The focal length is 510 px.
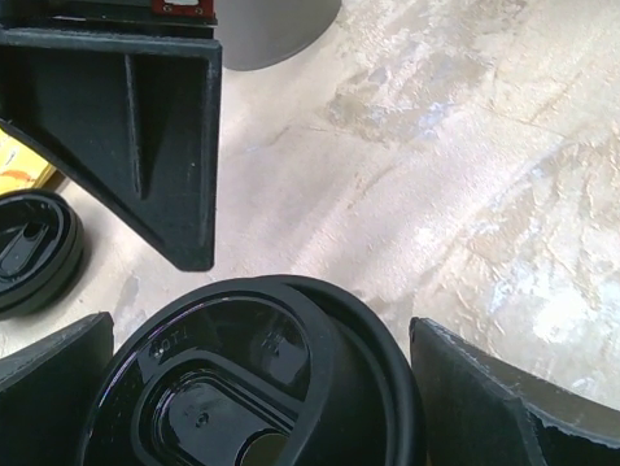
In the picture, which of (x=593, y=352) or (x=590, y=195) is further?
(x=590, y=195)

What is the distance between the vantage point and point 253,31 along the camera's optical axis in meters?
0.342

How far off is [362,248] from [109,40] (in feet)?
0.501

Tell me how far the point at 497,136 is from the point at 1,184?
0.338 metres

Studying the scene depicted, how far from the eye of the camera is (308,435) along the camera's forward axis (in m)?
0.090

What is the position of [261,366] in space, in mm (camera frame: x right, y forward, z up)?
(-12, 121, -32)

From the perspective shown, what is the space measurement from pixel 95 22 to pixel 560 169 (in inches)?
7.74

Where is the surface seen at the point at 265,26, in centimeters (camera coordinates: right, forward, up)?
(-3.0, 34.0, 13.7)

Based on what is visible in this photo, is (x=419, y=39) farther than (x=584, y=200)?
Yes

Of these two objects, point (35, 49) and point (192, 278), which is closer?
point (35, 49)

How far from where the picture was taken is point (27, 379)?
93mm

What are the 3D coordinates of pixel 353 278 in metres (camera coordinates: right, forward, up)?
(0.020, 0.238, -0.021)

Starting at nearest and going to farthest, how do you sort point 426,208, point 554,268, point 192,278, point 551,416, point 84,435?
1. point 551,416
2. point 84,435
3. point 554,268
4. point 426,208
5. point 192,278

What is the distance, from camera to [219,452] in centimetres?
10.9

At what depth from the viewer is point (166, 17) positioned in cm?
15.1

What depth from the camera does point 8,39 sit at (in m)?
0.120

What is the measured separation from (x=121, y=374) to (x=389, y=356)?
0.215 feet

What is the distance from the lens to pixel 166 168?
158 millimetres

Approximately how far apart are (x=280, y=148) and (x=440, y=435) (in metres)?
0.229

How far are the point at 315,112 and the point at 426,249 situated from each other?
127 mm

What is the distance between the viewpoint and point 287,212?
277 mm

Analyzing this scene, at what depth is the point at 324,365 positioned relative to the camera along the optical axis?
10.2 cm

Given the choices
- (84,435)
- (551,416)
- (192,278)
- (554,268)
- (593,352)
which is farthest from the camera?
(192,278)
